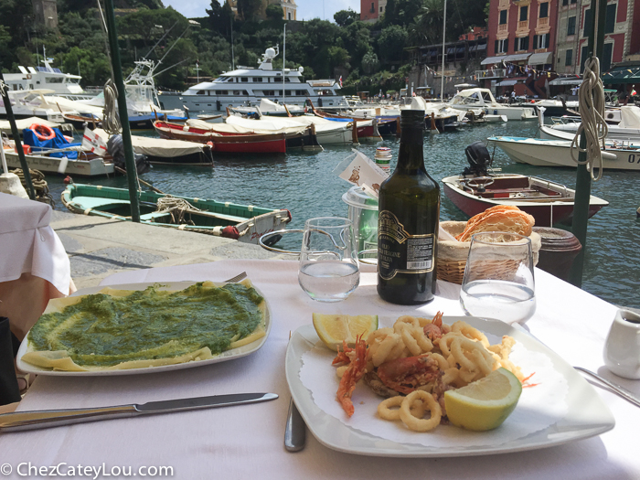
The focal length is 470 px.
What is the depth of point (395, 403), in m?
0.663
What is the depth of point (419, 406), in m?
0.640
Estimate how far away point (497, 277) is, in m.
0.954
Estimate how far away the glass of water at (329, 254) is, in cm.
110.4
